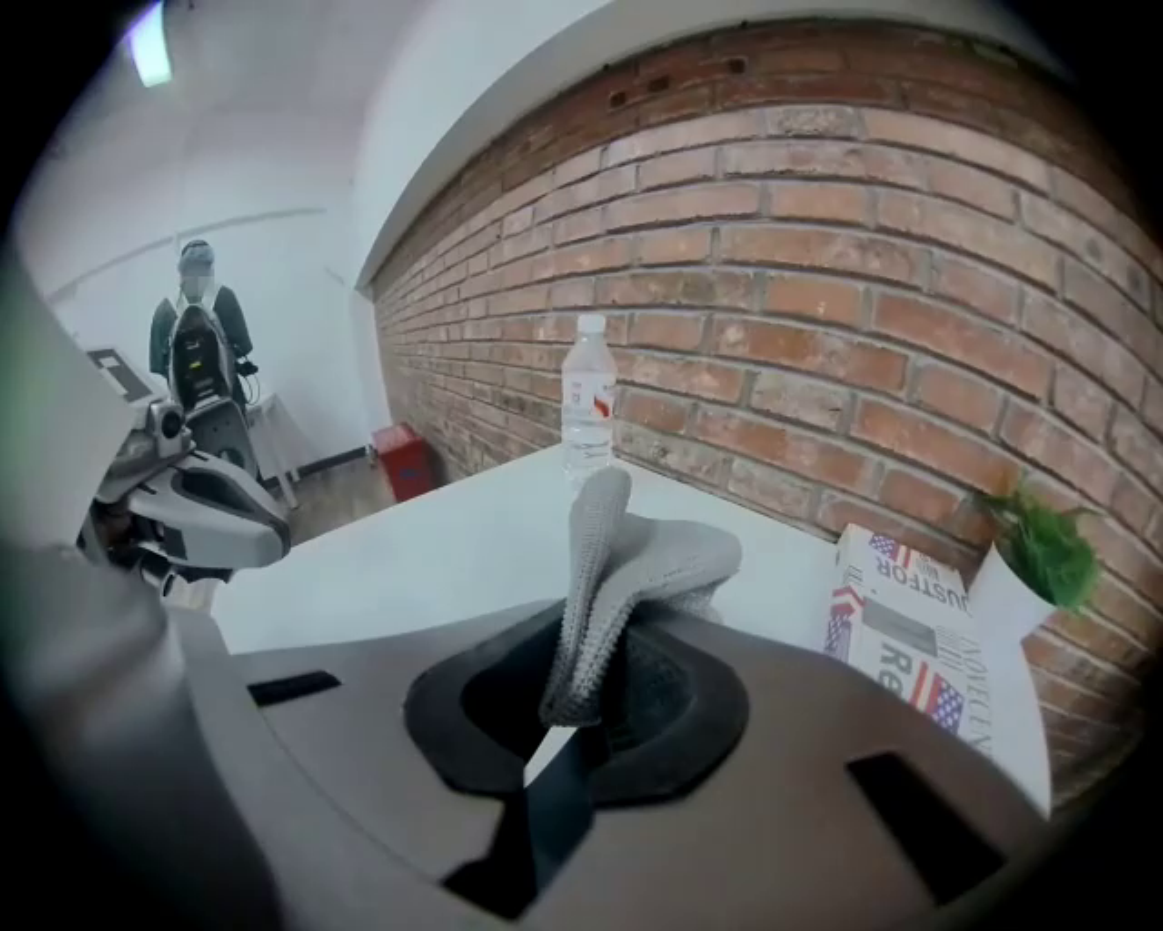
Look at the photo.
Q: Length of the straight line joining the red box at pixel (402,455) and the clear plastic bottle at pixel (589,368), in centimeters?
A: 113.3 centimeters
